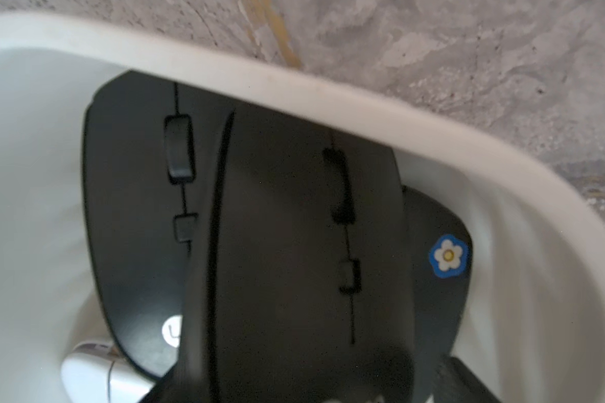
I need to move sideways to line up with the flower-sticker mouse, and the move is 4.0 cm to the right.
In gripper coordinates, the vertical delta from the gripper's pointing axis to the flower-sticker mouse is 1.9 cm up.
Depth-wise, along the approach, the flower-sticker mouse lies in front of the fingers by 2.7 cm.
